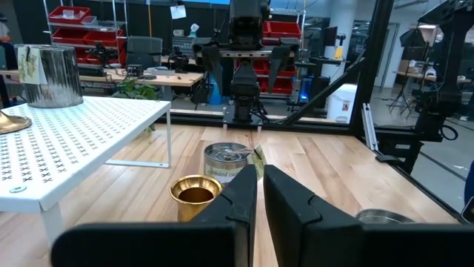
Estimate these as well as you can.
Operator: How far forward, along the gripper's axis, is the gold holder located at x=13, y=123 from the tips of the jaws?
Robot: 17.6 centimetres.
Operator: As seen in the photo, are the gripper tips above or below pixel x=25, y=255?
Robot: Above.
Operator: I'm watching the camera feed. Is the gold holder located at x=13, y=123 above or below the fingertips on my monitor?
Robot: Above.
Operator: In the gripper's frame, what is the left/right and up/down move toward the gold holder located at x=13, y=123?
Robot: Left 28.2 centimetres, then down 2.8 centimetres.
